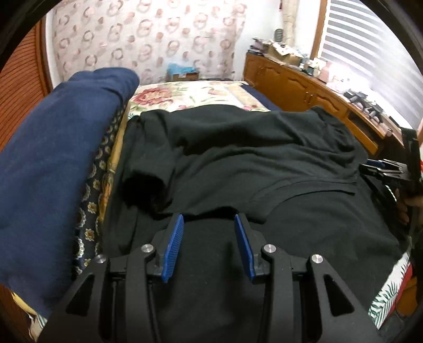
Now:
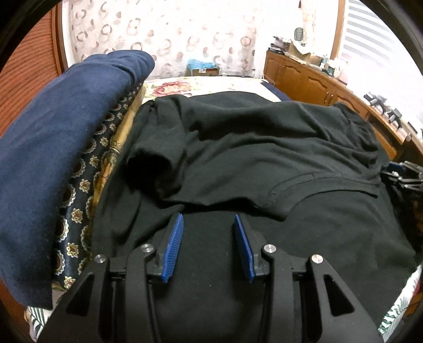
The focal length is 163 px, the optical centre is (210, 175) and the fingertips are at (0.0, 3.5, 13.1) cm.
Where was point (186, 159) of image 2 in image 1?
[175, 175]
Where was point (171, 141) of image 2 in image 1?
[161, 160]
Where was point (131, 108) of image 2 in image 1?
[120, 126]
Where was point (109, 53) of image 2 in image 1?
[95, 68]
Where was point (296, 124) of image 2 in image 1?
[273, 133]
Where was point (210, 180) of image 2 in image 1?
[197, 193]
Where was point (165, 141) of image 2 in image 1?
[156, 161]
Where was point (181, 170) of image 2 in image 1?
[171, 185]
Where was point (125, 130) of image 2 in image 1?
[118, 150]
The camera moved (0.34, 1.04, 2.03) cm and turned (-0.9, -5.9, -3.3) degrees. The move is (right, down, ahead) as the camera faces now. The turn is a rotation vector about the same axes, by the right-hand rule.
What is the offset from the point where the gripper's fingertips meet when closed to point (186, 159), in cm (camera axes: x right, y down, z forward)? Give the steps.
In image 1: (175, 175)
Lens distortion: small
Corrected for the turn = (175, 175) rotated by (0.9, 5.9, 3.3) degrees = (192, 171)
Shift in y = 171 - 159 = 12 px
Pixels from centre = 171 - 175 = -4 px
Depth = (focal length * move down - pixels from centre * move ahead) / shift = (163 * 1.04 - (-4) * 2.03) / 12 = (169.52 - (-8.12)) / 12 = 177.64 / 12 = 14.8 cm
Right of the camera = (x - centre x) * depth / focal length = (186 - 210) * 14.8 / 163 = -2.2 cm
Down from the camera = (y - centre y) * depth / focal length = (159 - 175) * 14.8 / 163 = -1.5 cm
Offset = (right, down, depth) - fingertips = (-2.2, -1.5, 14.8) - (0.0, 3.5, 13.1) = (-2.2, -5.0, 1.7) cm
Would closing now pinch that exact spot? no
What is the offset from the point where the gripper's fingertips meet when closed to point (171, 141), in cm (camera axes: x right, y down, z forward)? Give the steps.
In image 1: (161, 160)
Lens distortion: too large to triangulate
Estimated depth ≈ 13.9 cm
Right of the camera ≈ -3.5 cm
Down from the camera ≈ -3.1 cm
Offset = (right, down, depth) - fingertips = (-3.5, -3.1, 13.9) - (0.0, 3.5, 13.1) = (-3.5, -6.6, 0.8) cm
Would closing now pinch that exact spot? no
